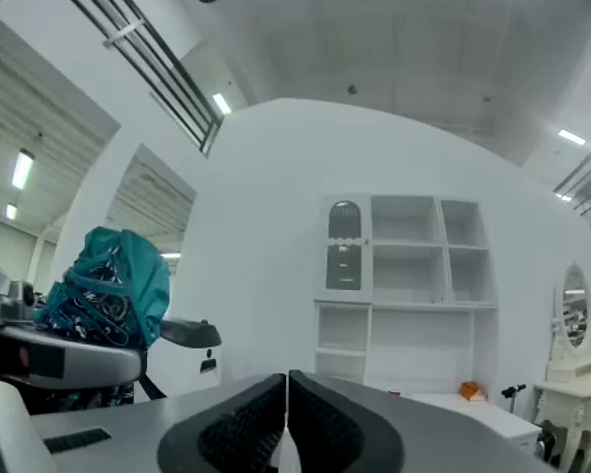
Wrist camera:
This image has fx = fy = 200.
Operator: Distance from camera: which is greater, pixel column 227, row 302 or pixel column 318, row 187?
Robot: Pixel column 318, row 187, it's more distant.
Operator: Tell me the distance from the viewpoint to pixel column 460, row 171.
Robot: I'd say 1.2 m.
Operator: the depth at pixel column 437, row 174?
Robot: Pixel column 437, row 174 sits about 1.2 m away.
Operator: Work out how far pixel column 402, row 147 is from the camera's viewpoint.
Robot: About 1.4 m from the camera.
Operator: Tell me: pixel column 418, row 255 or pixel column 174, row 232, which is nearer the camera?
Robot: Pixel column 418, row 255 sits closer.
